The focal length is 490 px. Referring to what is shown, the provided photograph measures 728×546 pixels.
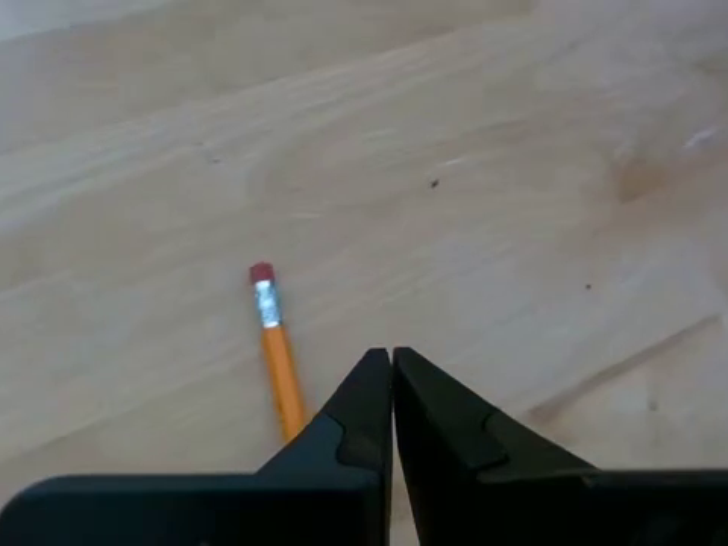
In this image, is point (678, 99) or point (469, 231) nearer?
point (469, 231)

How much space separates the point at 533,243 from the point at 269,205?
88 millimetres

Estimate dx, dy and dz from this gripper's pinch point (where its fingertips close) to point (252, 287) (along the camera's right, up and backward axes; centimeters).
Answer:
(-3.8, 1.6, -3.6)

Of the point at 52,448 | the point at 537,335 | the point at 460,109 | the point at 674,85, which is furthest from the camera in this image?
the point at 674,85

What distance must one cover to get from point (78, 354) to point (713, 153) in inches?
9.24

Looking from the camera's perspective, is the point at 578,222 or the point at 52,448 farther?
the point at 578,222

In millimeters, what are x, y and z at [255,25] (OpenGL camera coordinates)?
(-42, 95, -186)

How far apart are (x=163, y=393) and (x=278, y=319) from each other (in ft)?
0.122

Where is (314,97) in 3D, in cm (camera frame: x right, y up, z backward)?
(-1.8, 6.3, -17.7)

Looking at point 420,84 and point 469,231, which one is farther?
point 420,84

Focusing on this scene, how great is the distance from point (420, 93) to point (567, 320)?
9.7 centimetres

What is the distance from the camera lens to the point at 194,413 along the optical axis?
0.130 m

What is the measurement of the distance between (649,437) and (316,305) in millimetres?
107

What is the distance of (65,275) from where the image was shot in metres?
0.138

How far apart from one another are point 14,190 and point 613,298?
19.3cm

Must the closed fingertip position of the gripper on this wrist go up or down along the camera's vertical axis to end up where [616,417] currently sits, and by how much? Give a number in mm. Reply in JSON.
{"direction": "down", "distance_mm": 23}

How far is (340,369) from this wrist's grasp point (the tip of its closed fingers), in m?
0.034

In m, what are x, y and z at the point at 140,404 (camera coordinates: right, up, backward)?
(-0.060, -0.035, -0.129)

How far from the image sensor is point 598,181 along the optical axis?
18.2 centimetres

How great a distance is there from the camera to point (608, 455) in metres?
0.144

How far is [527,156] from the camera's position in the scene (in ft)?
0.595

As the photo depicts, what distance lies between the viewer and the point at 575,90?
0.651 ft

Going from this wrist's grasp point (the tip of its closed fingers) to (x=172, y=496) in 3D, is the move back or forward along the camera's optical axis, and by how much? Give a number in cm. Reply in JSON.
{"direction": "back", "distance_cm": 7.6}

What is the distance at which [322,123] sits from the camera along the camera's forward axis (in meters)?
0.173

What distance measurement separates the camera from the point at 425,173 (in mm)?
171

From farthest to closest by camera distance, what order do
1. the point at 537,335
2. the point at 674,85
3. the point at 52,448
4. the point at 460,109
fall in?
the point at 674,85, the point at 460,109, the point at 537,335, the point at 52,448

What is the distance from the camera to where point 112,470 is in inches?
4.80
